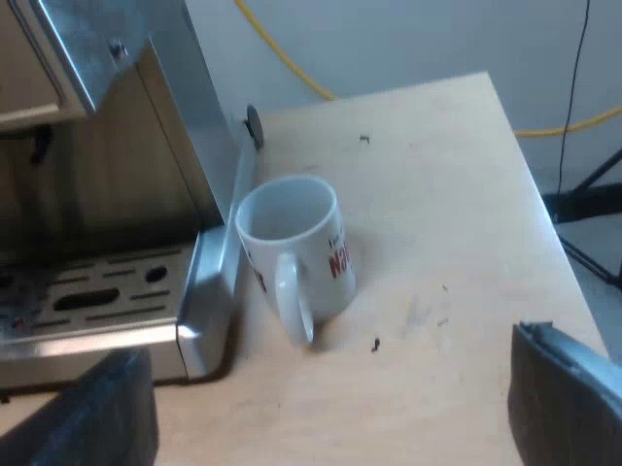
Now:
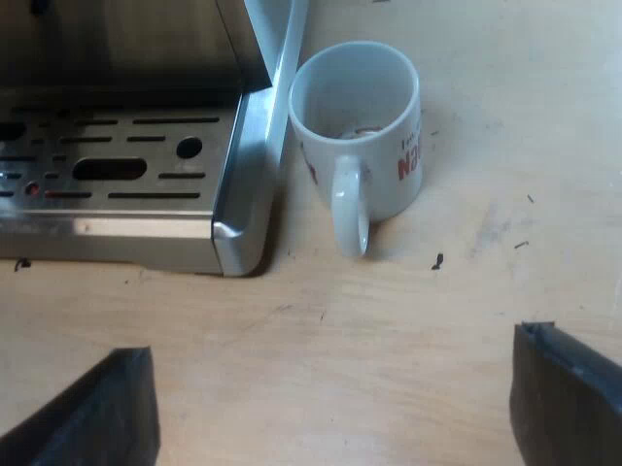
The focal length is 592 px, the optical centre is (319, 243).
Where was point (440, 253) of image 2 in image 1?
[377, 338]
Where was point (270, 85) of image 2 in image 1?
[223, 224]
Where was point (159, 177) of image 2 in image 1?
[130, 298]
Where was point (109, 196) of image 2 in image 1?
[86, 319]
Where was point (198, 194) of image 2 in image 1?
[164, 306]
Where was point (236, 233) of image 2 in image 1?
[198, 333]
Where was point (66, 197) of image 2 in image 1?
[47, 326]
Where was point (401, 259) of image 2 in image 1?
[345, 348]
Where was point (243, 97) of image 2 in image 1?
[200, 233]
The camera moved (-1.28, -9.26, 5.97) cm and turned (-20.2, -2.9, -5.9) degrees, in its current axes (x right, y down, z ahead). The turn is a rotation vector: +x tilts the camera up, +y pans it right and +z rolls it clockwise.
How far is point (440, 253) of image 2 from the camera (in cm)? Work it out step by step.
Same point in image 1: (377, 338)
Lens distortion: small
Without the rotation = (377, 338) rotated by (20.2, 2.9, 5.9) degrees = (409, 134)
Parallax in y = 134 - 253 = -119 px
Pixels from centre = 134 - 243 = -109 px
Depth = (focal length · move down - pixels from centre · move ahead) / parallax = (592 · (-9.26) - (-109) · 5.97) / (-119) = (-5481.92 - (-650.73)) / (-119) = -4831.19 / (-119) = 40.6 cm
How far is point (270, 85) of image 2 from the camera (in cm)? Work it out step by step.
Same point in image 1: (223, 224)
Lens distortion: small
Without the rotation = (223, 224) rotated by (20.2, 2.9, 5.9) degrees = (261, -5)
Parallax in y = -5 - 85 = -90 px
Pixels from centre = -5 - 243 = -248 px
Depth = (focal length · move down - pixels from centre · move ahead) / parallax = (592 · (-9.26) - (-248) · 5.97) / (-90) = (-5481.92 - (-1480.56)) / (-90) = -4001.36 / (-90) = 44.5 cm
